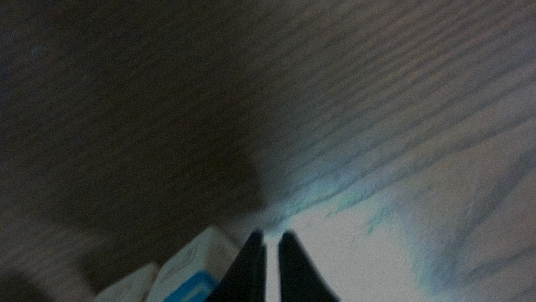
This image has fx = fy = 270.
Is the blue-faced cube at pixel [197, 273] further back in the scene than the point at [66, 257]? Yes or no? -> No.
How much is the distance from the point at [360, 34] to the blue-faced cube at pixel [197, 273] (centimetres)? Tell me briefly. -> Around 10 cm.
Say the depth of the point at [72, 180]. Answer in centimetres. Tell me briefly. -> 10 cm, roughly.
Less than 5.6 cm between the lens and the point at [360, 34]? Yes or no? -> No.
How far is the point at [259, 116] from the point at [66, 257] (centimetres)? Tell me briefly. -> 10 cm
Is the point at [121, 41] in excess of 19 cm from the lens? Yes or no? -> No.
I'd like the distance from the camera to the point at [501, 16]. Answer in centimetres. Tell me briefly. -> Around 11 cm.
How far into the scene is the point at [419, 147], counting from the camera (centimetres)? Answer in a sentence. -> The camera is 12 cm from the point at [419, 147].
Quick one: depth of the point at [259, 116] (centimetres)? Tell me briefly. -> Somewhere near 11 cm.
